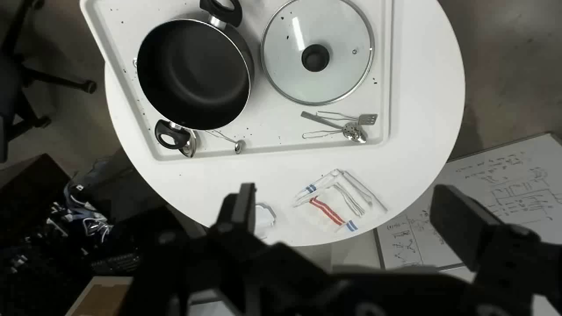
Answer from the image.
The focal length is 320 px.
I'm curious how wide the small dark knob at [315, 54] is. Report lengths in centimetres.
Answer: approx. 5.7 cm
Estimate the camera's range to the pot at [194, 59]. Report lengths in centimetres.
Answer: approx. 76.1 cm
